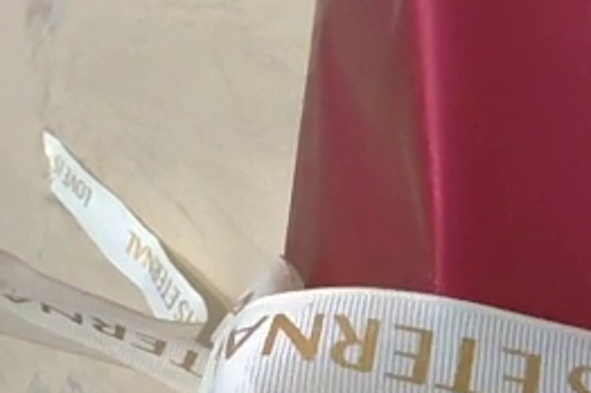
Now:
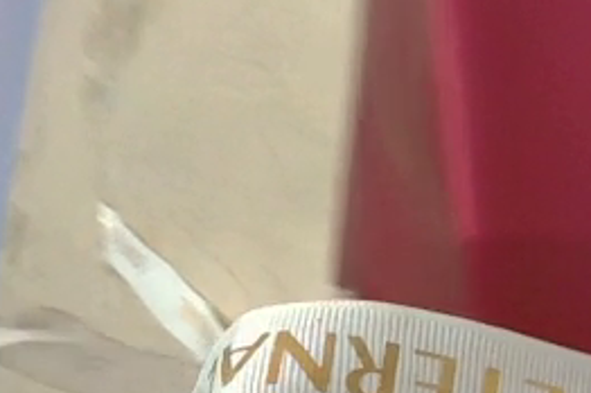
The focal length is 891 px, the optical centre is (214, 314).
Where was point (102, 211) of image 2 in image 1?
[46, 137]
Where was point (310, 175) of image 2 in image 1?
[264, 104]
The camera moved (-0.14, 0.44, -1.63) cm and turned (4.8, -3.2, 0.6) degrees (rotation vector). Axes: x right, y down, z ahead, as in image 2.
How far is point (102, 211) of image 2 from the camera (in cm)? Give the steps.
Same point in image 1: (46, 137)
Lens distortion: small
Corrected for the turn = (46, 137) rotated by (-4.8, 3.2, -0.6) degrees = (97, 216)
Disparity in x = 97 - 102 = -5 px, too small to triangulate
Depth ≈ 50.8 cm
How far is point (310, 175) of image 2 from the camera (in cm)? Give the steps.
Same point in image 1: (264, 104)
Lens distortion: small
Corrected for the turn = (264, 104) rotated by (-4.8, 3.2, -0.6) degrees = (311, 180)
Disparity in y = 180 - 175 = 5 px, too small to triangulate
Depth ≈ 34.7 cm
